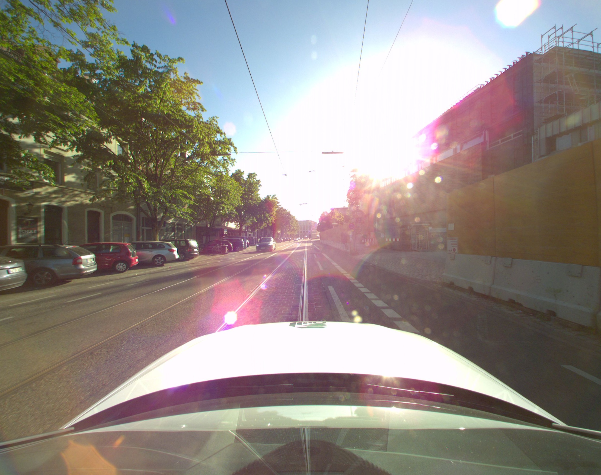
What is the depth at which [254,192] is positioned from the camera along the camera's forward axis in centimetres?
3171

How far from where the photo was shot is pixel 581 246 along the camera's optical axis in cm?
386

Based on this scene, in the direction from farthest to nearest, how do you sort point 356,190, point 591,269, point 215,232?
point 356,190 → point 215,232 → point 591,269

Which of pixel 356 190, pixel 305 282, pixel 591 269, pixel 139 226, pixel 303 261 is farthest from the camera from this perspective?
pixel 356 190

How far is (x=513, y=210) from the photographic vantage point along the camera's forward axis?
5154mm

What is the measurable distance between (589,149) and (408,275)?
20.9 ft

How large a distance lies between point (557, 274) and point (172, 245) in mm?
16801

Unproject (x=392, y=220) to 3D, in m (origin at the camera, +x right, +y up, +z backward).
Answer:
(18.89, 3.34, -48.33)

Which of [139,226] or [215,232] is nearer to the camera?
[139,226]

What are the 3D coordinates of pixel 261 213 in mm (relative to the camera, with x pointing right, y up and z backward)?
(-7020, 3729, -36605)

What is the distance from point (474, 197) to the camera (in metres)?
6.34

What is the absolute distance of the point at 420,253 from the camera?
18.4m

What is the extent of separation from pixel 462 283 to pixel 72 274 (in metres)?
13.5

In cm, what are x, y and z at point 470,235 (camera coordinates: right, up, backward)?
(482, 1, -655)

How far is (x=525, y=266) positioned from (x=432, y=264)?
7.13m

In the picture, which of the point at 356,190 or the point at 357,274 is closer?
the point at 357,274

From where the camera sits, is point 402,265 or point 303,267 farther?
point 402,265

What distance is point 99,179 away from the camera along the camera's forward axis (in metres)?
16.6

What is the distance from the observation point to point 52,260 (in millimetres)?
8163

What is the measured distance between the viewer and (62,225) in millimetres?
14052

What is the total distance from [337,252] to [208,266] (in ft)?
46.4

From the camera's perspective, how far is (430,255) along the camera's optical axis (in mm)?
16727

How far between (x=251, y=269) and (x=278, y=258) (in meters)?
5.94
